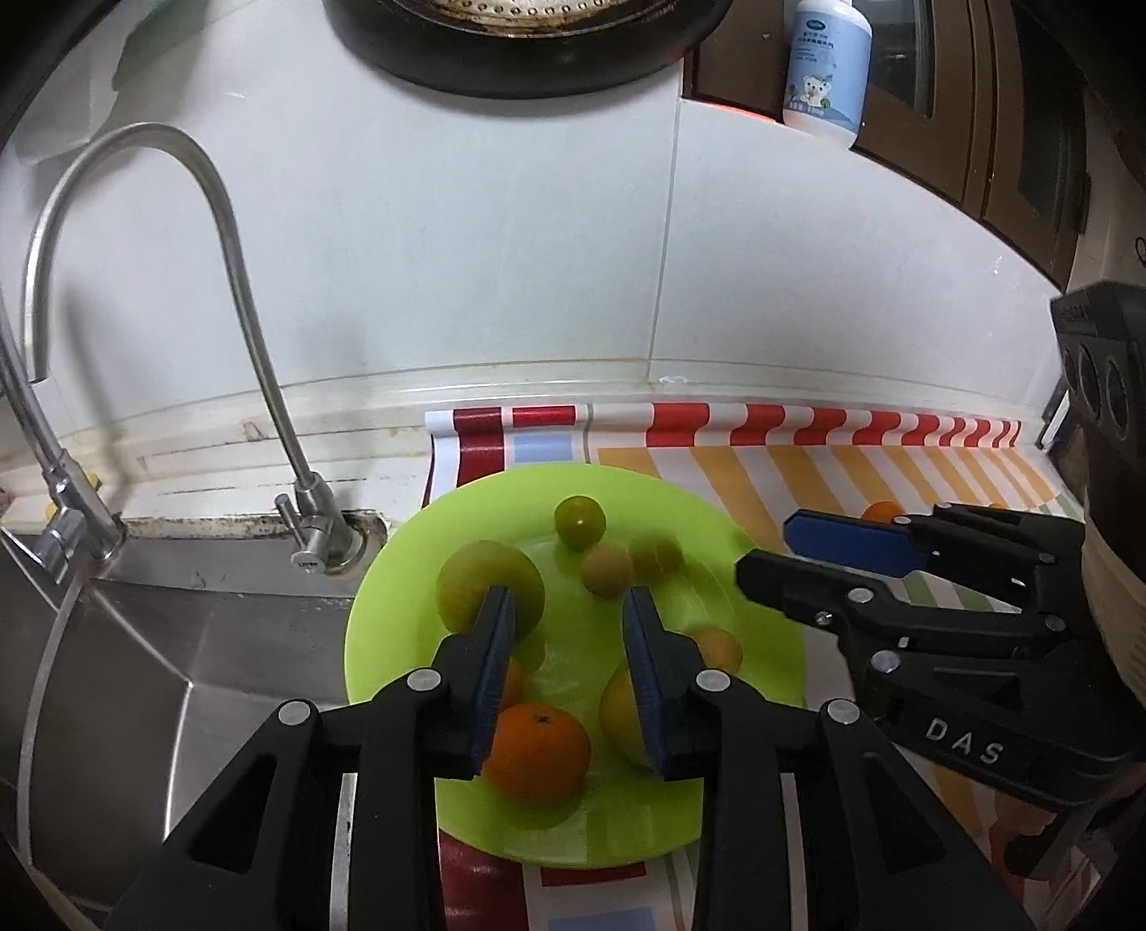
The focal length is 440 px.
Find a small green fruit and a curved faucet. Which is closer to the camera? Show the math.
Small green fruit: pixel (578, 521), depth ≈ 23.3 cm
Curved faucet: pixel (236, 286), depth ≈ 13.6 cm
Comparison: 13.6 < 23.3
Answer: curved faucet
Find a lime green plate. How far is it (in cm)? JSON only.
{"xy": [573, 818], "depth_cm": 13.5}
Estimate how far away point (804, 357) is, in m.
0.309
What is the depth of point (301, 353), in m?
0.261
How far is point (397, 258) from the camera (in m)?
0.231
